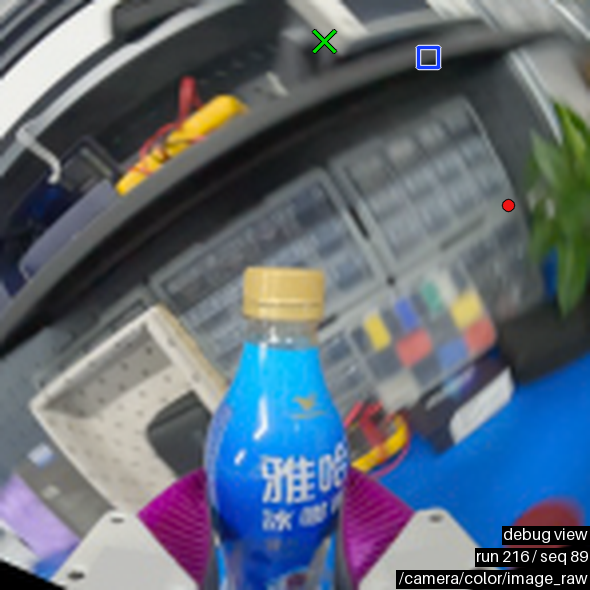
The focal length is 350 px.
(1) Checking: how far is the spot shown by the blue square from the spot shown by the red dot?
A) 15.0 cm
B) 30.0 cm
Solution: B
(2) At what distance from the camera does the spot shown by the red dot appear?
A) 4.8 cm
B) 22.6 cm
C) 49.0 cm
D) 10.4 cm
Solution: C
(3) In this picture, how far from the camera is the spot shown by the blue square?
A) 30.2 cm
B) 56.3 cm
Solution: A
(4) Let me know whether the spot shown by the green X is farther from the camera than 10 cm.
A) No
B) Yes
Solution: B
